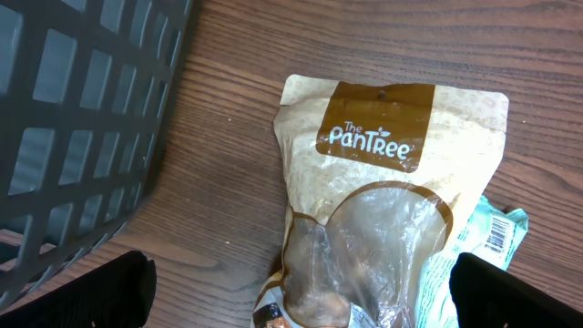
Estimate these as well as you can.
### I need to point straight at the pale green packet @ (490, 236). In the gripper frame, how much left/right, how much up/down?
Right: 14.5 cm / down: 6.9 cm.

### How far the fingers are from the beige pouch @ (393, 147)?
12.8 cm.

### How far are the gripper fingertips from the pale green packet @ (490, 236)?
18.9 cm.

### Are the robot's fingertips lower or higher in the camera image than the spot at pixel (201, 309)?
Higher.

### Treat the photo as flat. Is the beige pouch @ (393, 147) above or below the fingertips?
Above.

